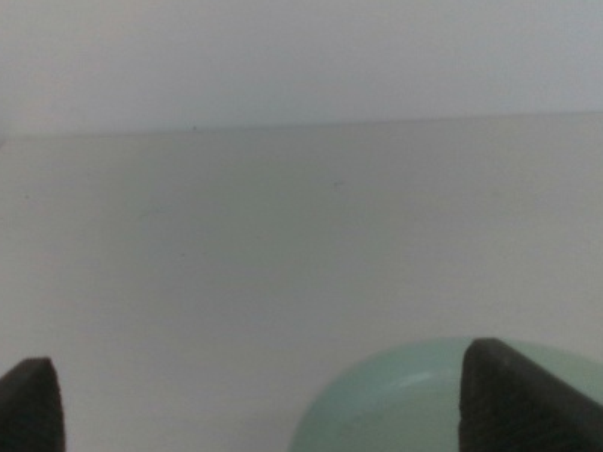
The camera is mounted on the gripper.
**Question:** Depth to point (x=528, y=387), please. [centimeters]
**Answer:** Point (x=528, y=387) sits about 9.9 cm away.

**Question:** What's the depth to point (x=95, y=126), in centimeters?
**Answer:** About 61.2 cm from the camera.

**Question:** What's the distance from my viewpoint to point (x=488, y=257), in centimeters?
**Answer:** I'd say 44.4 cm.

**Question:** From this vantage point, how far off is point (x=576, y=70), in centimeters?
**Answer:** Point (x=576, y=70) sits about 62.8 cm away.

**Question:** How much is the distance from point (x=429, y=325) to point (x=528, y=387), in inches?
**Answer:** approx 11.4 in

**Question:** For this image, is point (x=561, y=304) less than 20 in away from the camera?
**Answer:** Yes.

